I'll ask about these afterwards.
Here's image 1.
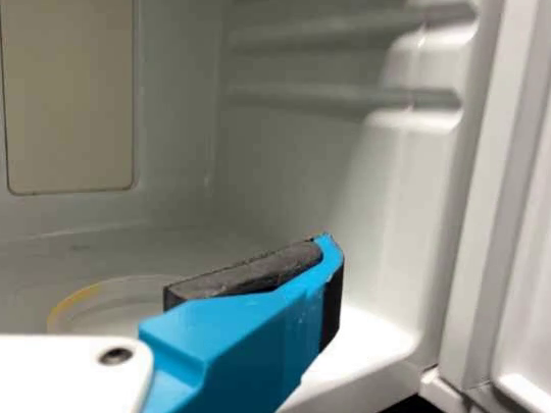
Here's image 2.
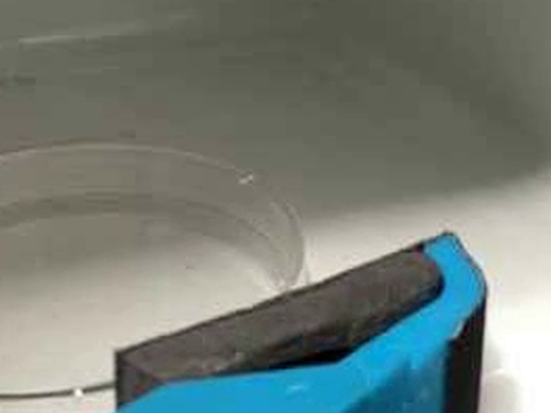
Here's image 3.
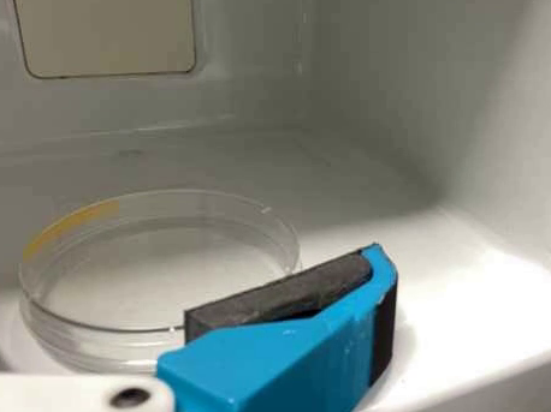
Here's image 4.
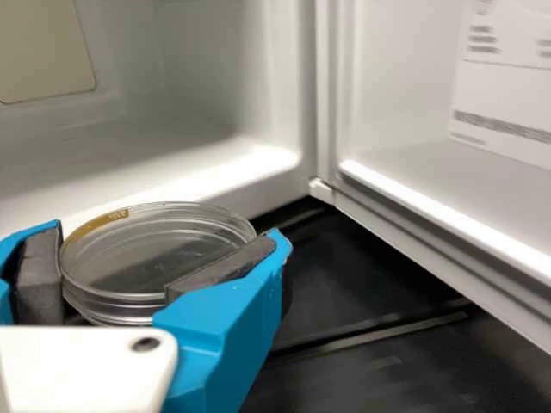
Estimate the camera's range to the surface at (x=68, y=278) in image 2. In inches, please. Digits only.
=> 8.9
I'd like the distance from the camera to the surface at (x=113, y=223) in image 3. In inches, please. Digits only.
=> 9.9
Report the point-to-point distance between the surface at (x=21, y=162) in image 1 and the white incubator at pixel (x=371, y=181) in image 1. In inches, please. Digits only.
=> 11.3
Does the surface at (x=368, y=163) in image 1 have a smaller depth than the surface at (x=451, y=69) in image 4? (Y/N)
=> N.
